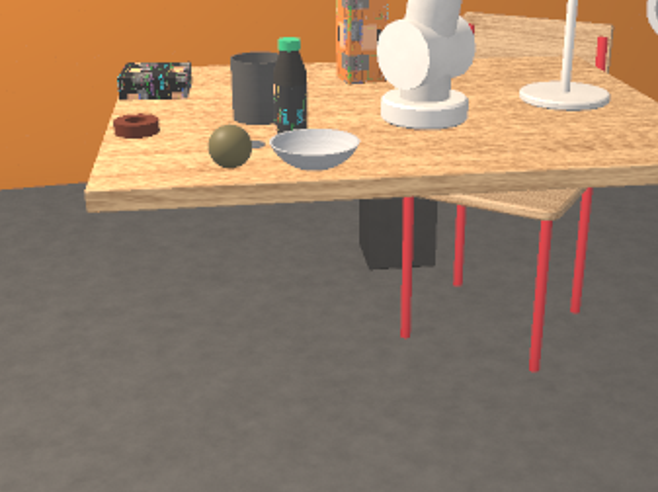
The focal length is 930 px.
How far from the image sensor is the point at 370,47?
63.28 inches

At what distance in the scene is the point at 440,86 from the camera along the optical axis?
1.37 metres

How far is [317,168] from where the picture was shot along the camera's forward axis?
118.2 centimetres

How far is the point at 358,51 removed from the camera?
5.261 feet

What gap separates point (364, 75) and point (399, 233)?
1401 mm

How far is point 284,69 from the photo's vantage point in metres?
1.25

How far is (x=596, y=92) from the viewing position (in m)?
1.51

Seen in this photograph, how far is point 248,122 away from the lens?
4.569 ft

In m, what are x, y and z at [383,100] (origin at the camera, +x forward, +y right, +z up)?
(1.396, 0.083, 0.220)

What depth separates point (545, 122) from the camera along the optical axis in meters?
1.40

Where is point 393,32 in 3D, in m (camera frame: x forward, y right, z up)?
(1.342, 0.094, 0.312)

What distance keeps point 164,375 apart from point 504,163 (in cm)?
146.8

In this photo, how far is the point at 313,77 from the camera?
1677 mm

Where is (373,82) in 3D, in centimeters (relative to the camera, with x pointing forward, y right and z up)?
(163.4, 8.0, 28.9)
